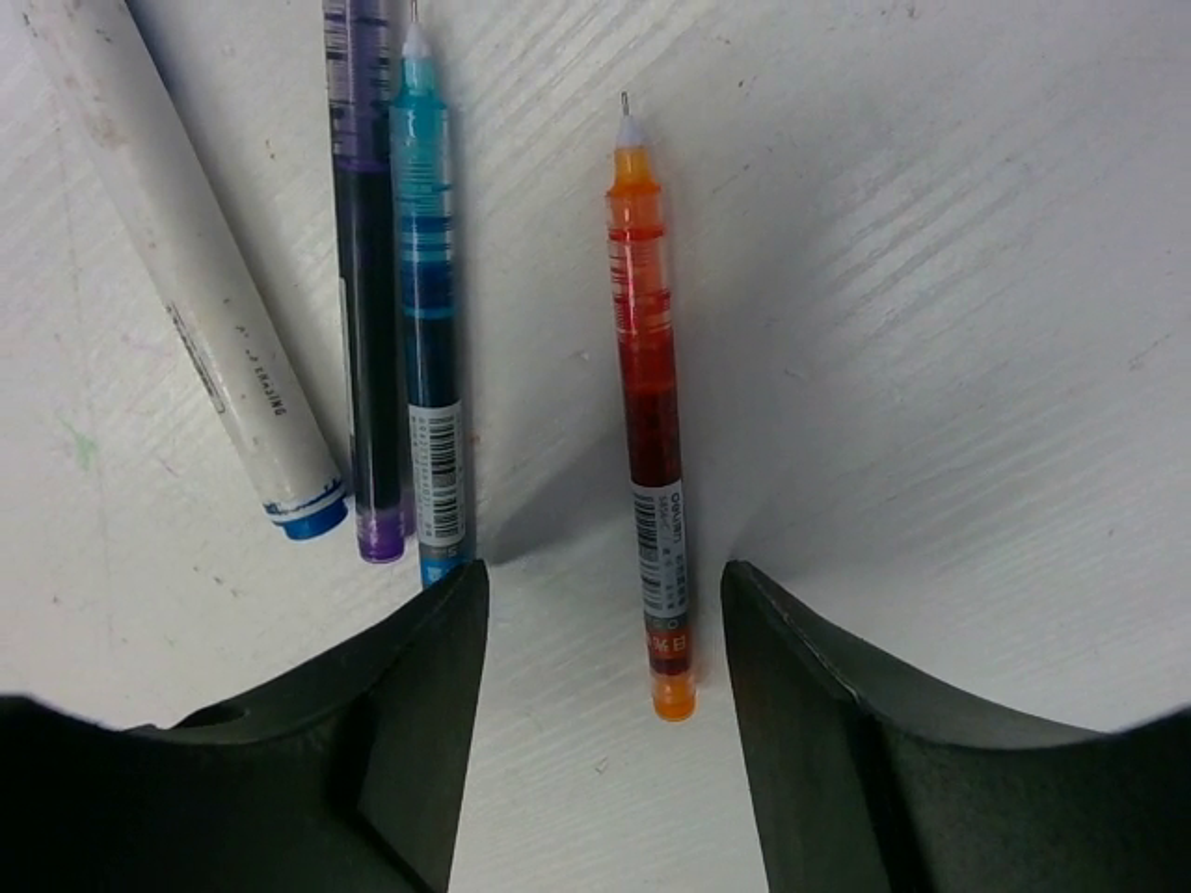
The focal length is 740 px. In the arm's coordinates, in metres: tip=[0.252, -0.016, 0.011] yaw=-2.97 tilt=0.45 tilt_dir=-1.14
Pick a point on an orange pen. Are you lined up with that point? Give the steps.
Orange pen: pixel (635, 196)
Where the gripper would land: (603, 545)
Gap right in the picture ≈ 0.006 m
Gap up in the picture ≈ 0.068 m
Picture right, in the arm's axes = (cos(yaw), sin(yaw)) = (cos(-2.97), sin(-2.97)) = (-0.985, -0.171)
Picture up, in the arm's axes = (-sin(yaw), cos(yaw)) = (0.171, -0.985)
Move = gap right · picture right + gap up · picture up = 0.006 · (-0.985, -0.171) + 0.068 · (0.171, -0.985) = (0.006, -0.068) m
Goal = tip + move = (0.252, -0.016) + (0.006, -0.068) = (0.258, -0.084) m
Length of the move = √(0.006² + (-0.068)²) = 0.068 m
Lined up (within 0.02 m)? 0.068 ≥ 0.02, so no
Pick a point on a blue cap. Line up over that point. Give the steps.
Blue cap: pixel (304, 529)
Where the gripper would land: (603, 545)
Gap right in the picture ≈ -0.057 m
Gap up in the picture ≈ 0.008 m
Picture right, in the arm's axes = (cos(yaw), sin(yaw)) = (cos(-2.97), sin(-2.97)) = (-0.985, -0.171)
Picture up, in the arm's axes = (-sin(yaw), cos(yaw)) = (0.171, -0.985)
Move = gap right · picture right + gap up · picture up = -0.057 · (-0.985, -0.171) + 0.008 · (0.171, -0.985) = (0.058, 0.002) m
Goal = tip + move = (0.252, -0.016) + (0.058, 0.002) = (0.310, -0.014) m
Length of the move = √(0.058² + 0.002²) = 0.058 m
Lined up before moving (within 0.02 m)? 0.058 ≥ 0.02, so no
